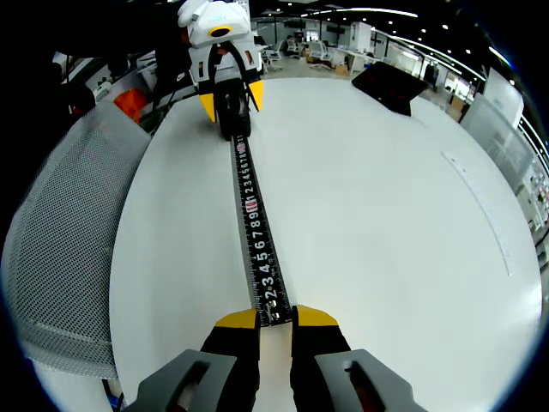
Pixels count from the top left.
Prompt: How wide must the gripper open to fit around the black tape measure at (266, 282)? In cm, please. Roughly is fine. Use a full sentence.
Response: Edge to edge, the black tape measure at (266, 282) spans 3 cm.

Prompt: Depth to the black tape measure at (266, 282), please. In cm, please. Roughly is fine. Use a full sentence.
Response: The distance between the lens and the black tape measure at (266, 282) is 13 cm.

